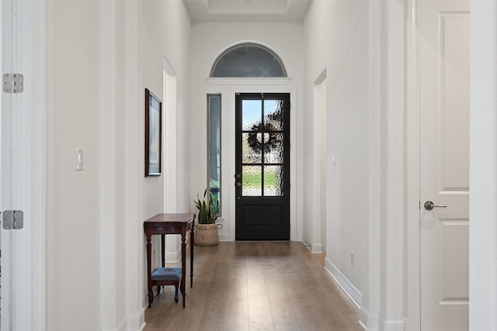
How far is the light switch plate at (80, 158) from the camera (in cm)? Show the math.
Endpoints: (80, 148), (80, 171)
Actual size ≈ 12.1 cm
Size in the image = 171 - 148 = 23 px
Focal length ≈ 420 px
Distance from the camera = focal length · actual size / size in the image = 420 · 12.1 / 23 = 221.0 cm
